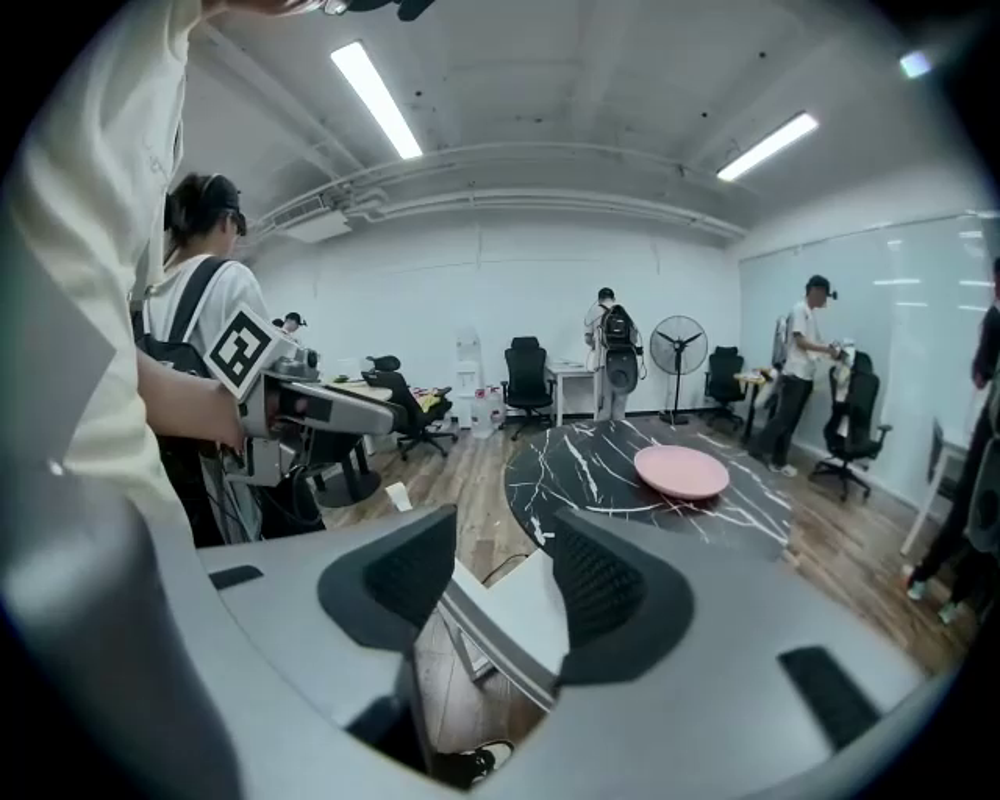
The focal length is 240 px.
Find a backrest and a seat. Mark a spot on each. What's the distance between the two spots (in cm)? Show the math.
Backrest: at (525, 360), depth ~ 277.5 cm
Seat: at (528, 392), depth ~ 279.1 cm
Difference across the image ~ 39.0 cm
Depth difference = 279.1 - 277.5 = 1.6 cm
Total distance = sqrt(difference across the image**2 + depth difference**2) = sqrt(39.0**2 + 1.6**2) = 39.0 cm
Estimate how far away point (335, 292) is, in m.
2.89
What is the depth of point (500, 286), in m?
2.79
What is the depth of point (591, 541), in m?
0.07
